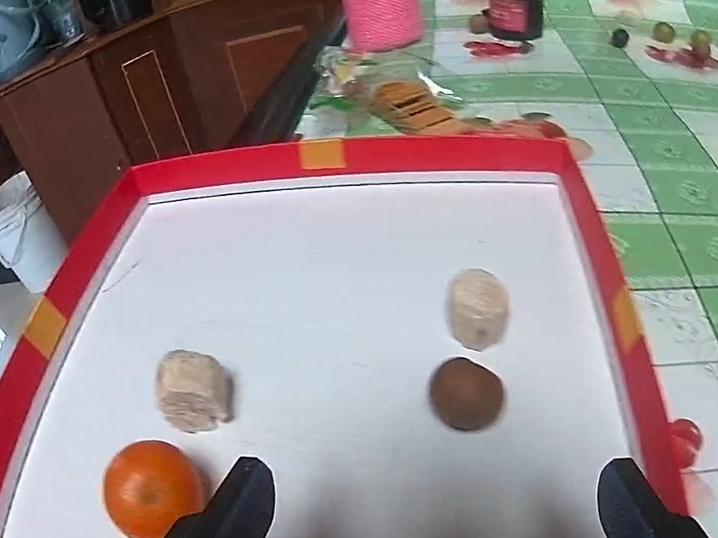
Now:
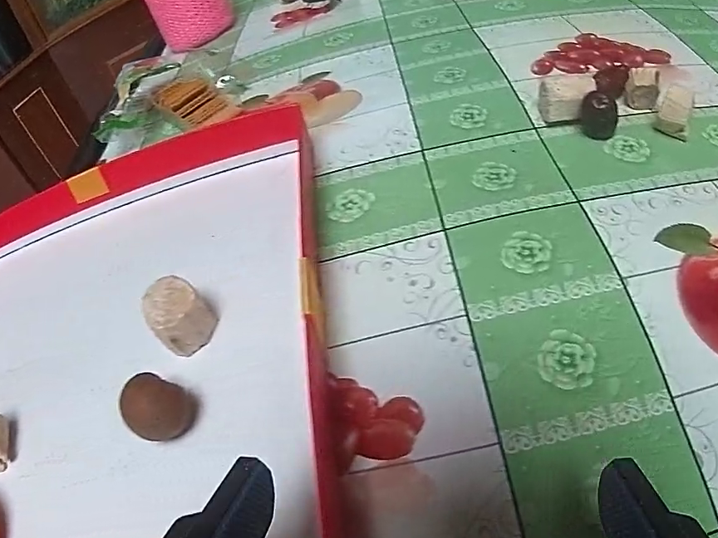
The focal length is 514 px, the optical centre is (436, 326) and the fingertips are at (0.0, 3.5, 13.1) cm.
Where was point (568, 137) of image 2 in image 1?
out of view
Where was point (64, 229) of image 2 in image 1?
[278, 190]
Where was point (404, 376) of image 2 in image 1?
[684, 402]
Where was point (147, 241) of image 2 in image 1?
[398, 227]
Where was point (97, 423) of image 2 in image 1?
[364, 398]
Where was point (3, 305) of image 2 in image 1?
[193, 250]
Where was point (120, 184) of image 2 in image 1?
[359, 163]
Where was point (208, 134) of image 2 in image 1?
[466, 143]
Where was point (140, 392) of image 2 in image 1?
[466, 377]
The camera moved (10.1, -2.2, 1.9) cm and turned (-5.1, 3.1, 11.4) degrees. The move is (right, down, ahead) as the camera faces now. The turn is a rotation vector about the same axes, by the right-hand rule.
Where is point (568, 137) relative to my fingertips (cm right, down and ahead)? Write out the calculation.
In image 1: out of view, so can't triangulate
Depth by eye ≈ 23.6 cm
Right of the camera ≈ 6.6 cm
Down from the camera ≈ -9.4 cm
Offset = (right, down, depth) - fingertips = (6.6, -9.4, 23.6) - (0.0, 3.5, 13.1) = (6.6, -12.9, 10.5) cm
Is that point where the fingertips would close? no
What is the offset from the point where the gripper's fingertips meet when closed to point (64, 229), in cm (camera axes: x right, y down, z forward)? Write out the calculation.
In image 1: (278, 190)
Lens distortion: too large to triangulate
Depth by eye ≈ 24.6 cm
Right of the camera ≈ -22.4 cm
Down from the camera ≈ -5.8 cm
Offset = (right, down, depth) - fingertips = (-22.4, -5.8, 24.6) - (0.0, 3.5, 13.1) = (-22.4, -9.3, 11.5) cm
Is that point where the fingertips would close? no
